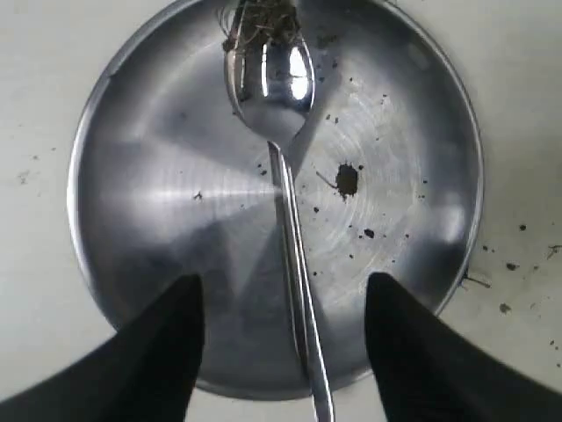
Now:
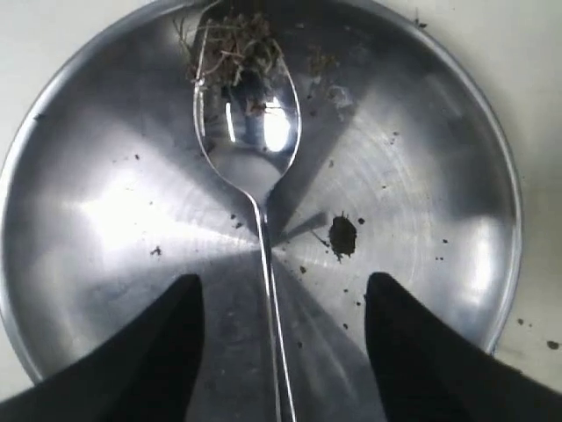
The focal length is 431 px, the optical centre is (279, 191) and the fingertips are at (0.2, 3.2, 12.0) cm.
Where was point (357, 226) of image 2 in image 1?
[358, 171]
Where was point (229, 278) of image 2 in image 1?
[257, 218]
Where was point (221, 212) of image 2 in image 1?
[250, 160]
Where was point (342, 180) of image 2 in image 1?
[346, 133]
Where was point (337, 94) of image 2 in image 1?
[340, 63]
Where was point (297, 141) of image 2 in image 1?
[311, 102]
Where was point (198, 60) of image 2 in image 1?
[236, 33]
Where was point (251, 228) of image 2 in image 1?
[274, 174]
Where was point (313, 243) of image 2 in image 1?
[324, 186]
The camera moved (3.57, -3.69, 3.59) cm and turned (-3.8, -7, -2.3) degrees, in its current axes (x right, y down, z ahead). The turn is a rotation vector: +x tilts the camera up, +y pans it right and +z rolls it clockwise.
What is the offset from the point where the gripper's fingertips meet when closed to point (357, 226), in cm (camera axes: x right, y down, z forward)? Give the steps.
In image 1: (358, 171)
Lens distortion: small
Corrected for the turn = (358, 171) rotated by (3.8, 7, 2.3) degrees = (416, 146)
Parallax in y = 146 - 226 = -80 px
Pixels from centre = 146 - 191 = -45 px
Depth = (focal length · move down - pixels from centre · move ahead) / parallax = (431 · (-3.69) - (-45) · 3.59) / (-80) = (-1590.39 - (-161.55)) / (-80) = -1428.84 / (-80) = 17.9 cm
Right of the camera = (x - centre x) · depth / focal length = (357 - 279) · 17.9 / 431 = 3.2 cm
Down from the camera = (y - centre y) · depth / focal length = (226 - 191) · 17.9 / 431 = 1.5 cm
Offset = (right, down, depth) - fingertips = (3.2, 1.5, 17.9) - (0.2, 3.2, 12.0) = (3.0, -1.7, 5.9) cm
Would closing now pinch that exact spot? no
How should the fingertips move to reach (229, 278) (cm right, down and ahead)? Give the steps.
In image 1: (257, 218)
Lens distortion: small
Corrected for the turn = (257, 218) rotated by (3.8, 7, 2.3) degrees = (309, 190)
Parallax in y = 190 - 278 = -88 px
Pixels from centre = 190 - 191 = -1 px
Depth = (focal length · move down - pixels from centre · move ahead) / parallax = (431 · (-3.69) - (-1) · 3.59) / (-88) = (-1590.39 - (-3.59)) / (-88) = -1586.8 / (-88) = 18.0 cm
Right of the camera = (x - centre x) · depth / focal length = (229 - 279) · 18.0 / 431 = -2.1 cm
Down from the camera = (y - centre y) · depth / focal length = (278 - 191) · 18.0 / 431 = 3.6 cm
Offset = (right, down, depth) - fingertips = (-2.1, 3.6, 18.0) - (0.2, 3.2, 12.0) = (-2.3, 0.4, 6.0) cm
Would closing now pinch that exact spot? no
